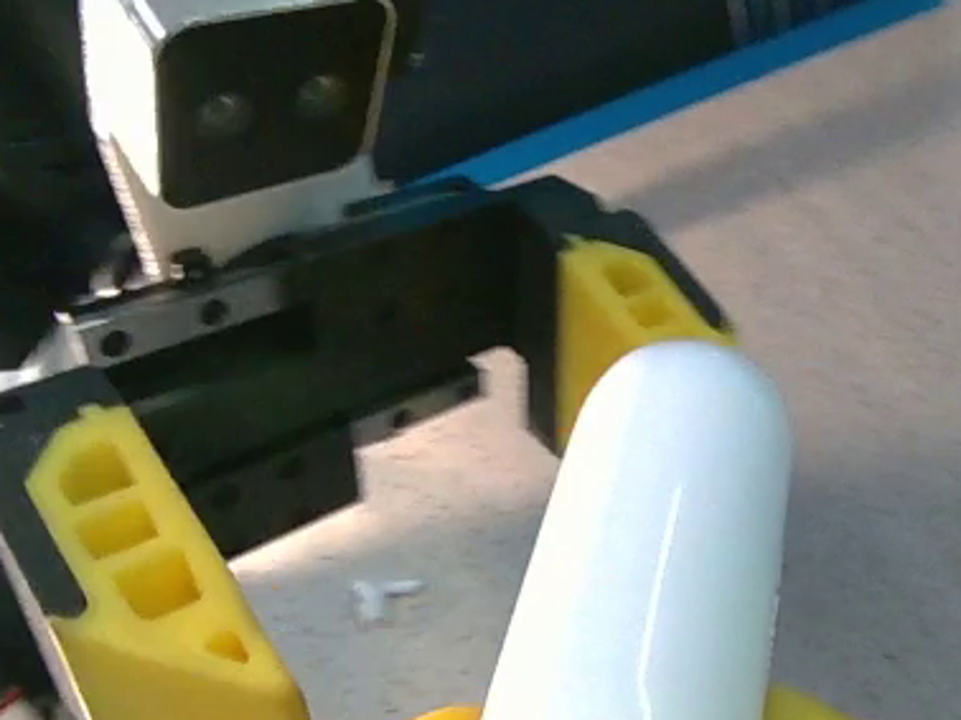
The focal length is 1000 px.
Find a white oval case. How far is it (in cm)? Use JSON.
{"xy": [644, 591], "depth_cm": 7.8}
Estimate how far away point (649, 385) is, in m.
0.093
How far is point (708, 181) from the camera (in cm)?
66.1
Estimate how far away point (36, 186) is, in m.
0.249
